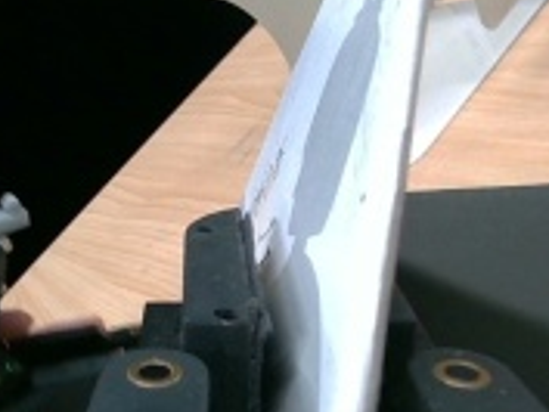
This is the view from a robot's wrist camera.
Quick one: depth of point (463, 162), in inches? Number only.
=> 12.0
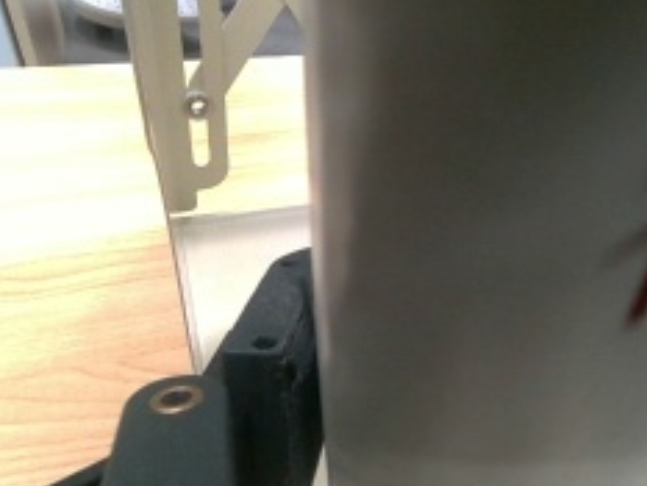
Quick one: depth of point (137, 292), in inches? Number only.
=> 9.0
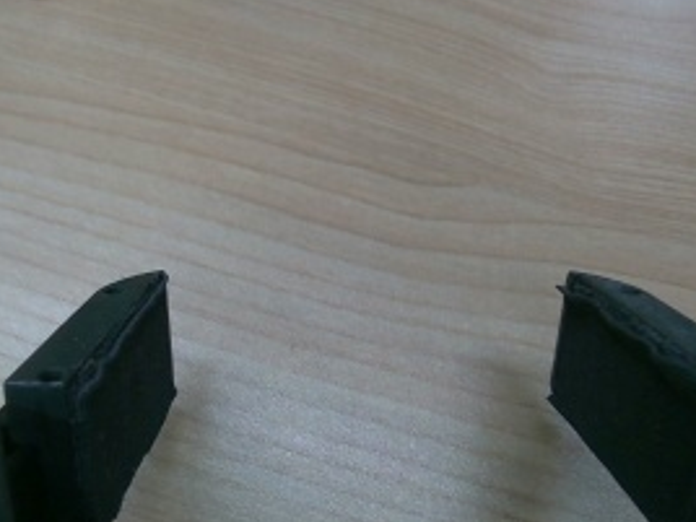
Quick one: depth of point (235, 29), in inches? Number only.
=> 6.3
